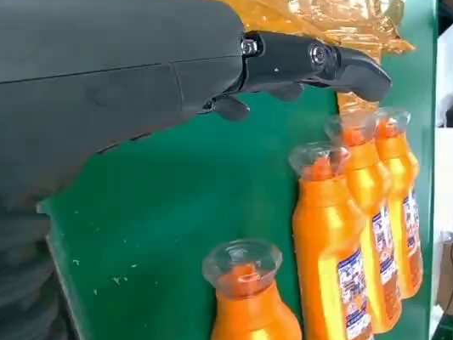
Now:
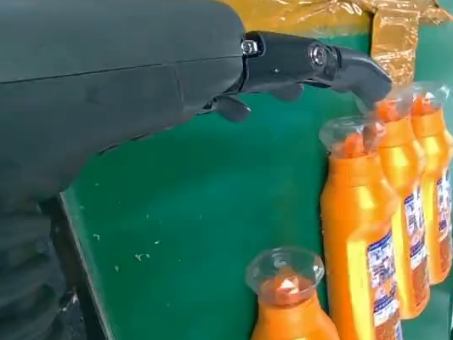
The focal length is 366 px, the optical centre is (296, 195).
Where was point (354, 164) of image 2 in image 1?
[323, 186]
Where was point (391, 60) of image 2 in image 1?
hidden
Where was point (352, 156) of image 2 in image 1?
[320, 179]
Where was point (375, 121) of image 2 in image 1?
[340, 146]
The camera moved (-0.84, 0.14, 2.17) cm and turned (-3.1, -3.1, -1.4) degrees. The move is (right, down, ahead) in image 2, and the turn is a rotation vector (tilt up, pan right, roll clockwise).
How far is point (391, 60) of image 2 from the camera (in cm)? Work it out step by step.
Match in image 1: hidden, so can't triangulate
Estimated depth ≈ 46.8 cm
